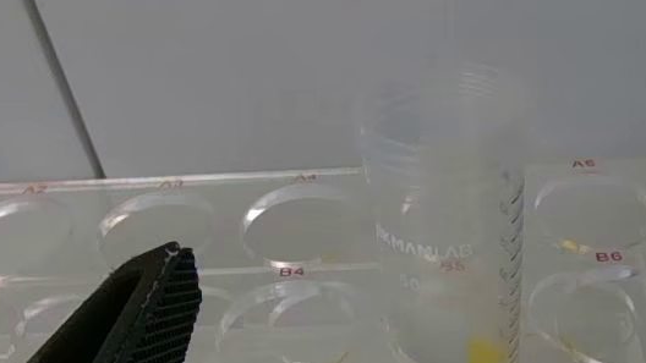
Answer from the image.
Question: Estimate the camera's range to the yellow tube at (453,331). Tell me briefly.
Answer: Seen from the camera, the yellow tube at (453,331) lies at a depth of 0.155 m.

Question: nearer the camera? pixel (60,91) or pixel (176,205)
Tell me briefly.
Answer: For pixel (60,91) versus pixel (176,205), closer to the camera is pixel (176,205).

Question: depth of pixel (75,97)
Tell me briefly.
Answer: From where the picture was taken, pixel (75,97) is about 0.332 m away.

